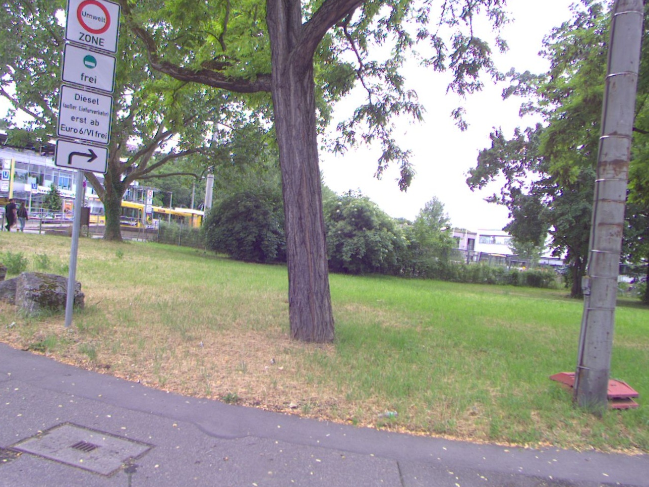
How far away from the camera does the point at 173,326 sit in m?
6.61

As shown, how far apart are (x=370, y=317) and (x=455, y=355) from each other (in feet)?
9.79

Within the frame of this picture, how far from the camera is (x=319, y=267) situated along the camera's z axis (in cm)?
659

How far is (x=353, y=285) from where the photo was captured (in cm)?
1694

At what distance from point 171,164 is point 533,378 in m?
22.9

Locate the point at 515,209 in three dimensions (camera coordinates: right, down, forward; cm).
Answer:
(1052, -180, 2809)

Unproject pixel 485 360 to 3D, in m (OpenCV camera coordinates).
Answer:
(2.21, 1.54, 6.85)

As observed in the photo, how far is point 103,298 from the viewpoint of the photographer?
854 centimetres

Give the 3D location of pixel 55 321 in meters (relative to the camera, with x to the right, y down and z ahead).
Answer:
(-3.49, 0.97, 6.27)

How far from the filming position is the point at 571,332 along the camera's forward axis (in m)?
10.8

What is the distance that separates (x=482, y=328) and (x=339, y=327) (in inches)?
143

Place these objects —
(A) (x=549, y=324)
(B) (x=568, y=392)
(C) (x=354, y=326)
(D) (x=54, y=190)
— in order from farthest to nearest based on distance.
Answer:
(D) (x=54, y=190) > (A) (x=549, y=324) > (C) (x=354, y=326) > (B) (x=568, y=392)

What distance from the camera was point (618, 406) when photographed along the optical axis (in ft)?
16.3

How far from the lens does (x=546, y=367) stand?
6.92 meters

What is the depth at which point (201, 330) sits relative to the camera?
265 inches

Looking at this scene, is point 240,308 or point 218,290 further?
point 218,290

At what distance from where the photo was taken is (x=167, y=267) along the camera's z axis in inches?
600

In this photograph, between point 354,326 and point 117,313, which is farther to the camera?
point 354,326

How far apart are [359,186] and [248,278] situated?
37.4 feet

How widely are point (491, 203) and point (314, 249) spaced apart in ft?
78.3

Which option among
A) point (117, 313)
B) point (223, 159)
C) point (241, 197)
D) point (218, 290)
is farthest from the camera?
point (241, 197)

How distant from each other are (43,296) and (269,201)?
22.6 m

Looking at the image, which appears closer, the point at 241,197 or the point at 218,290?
the point at 218,290
